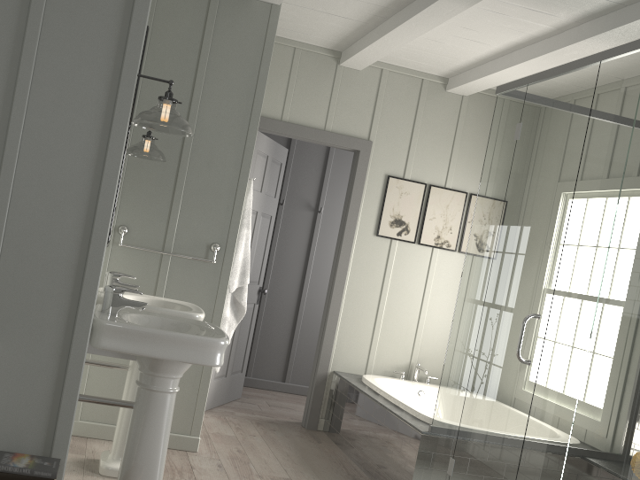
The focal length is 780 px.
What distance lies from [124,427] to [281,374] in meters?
3.31

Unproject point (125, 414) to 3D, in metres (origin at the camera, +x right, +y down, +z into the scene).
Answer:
(-0.99, 0.88, 3.88)

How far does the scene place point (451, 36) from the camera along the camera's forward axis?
501cm

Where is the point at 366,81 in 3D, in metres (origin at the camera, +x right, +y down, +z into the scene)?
(0.34, -1.17, 5.87)

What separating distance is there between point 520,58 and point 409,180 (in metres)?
1.31

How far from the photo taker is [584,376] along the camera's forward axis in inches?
123

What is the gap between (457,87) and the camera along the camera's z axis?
5.85 m

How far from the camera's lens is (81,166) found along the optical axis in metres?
2.68

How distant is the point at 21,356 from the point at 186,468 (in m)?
1.81

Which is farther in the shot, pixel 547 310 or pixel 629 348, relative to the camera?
pixel 547 310

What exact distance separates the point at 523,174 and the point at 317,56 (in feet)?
7.77

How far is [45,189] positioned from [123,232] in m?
1.75

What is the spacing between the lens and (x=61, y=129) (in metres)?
2.66

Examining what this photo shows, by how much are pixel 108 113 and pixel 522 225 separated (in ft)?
6.69

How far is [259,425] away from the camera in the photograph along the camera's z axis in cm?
561

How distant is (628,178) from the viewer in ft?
10.3

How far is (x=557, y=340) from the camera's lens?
3.33 metres

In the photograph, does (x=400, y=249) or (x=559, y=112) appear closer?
(x=559, y=112)

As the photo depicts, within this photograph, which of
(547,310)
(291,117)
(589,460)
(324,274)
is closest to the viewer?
(589,460)

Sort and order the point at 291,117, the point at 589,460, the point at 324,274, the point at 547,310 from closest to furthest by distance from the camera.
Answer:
the point at 589,460
the point at 547,310
the point at 291,117
the point at 324,274

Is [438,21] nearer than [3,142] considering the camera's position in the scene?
No

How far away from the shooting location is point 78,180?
2.68 m

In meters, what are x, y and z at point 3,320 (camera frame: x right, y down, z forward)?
(-1.09, 0.28, 2.62)
